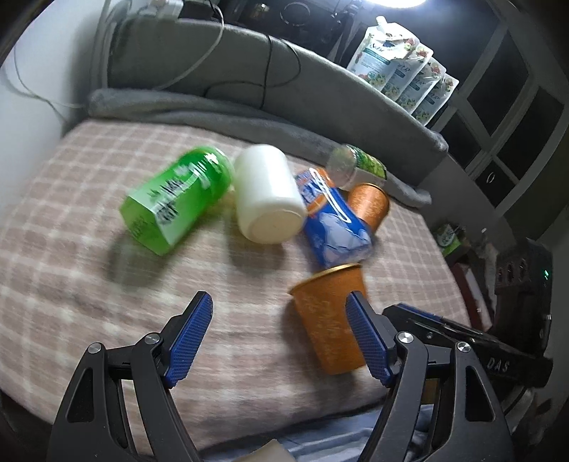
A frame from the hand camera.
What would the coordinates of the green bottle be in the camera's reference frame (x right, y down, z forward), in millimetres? (-91, -18, 145)
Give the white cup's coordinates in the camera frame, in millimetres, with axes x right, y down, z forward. (-8, -23, 201)
